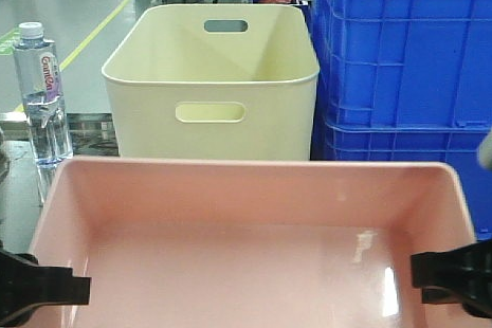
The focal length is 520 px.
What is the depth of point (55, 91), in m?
0.811
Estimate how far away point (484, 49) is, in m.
0.580
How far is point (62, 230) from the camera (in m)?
0.412
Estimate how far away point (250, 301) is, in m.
0.454
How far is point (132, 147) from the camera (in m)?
0.605
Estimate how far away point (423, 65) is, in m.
0.584
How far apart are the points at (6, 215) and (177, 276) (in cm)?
40.8
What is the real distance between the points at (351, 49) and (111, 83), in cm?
26.8
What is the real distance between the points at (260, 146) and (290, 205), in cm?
14.4
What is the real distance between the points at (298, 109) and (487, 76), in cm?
21.8
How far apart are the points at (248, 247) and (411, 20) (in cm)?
29.5
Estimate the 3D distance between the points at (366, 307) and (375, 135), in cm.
22.7
